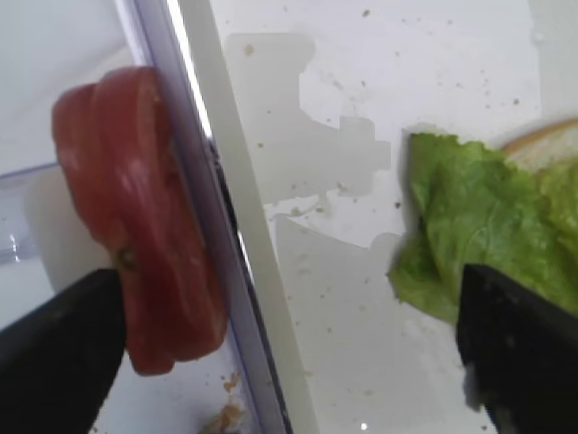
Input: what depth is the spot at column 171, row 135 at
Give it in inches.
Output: about 6 in
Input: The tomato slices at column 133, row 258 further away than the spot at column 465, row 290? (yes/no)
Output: yes
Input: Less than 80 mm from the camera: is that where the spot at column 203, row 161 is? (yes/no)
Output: no
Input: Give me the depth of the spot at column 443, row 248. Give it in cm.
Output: about 18 cm
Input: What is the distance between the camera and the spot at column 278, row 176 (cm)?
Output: about 19 cm
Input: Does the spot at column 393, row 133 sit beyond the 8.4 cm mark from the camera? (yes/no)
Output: yes
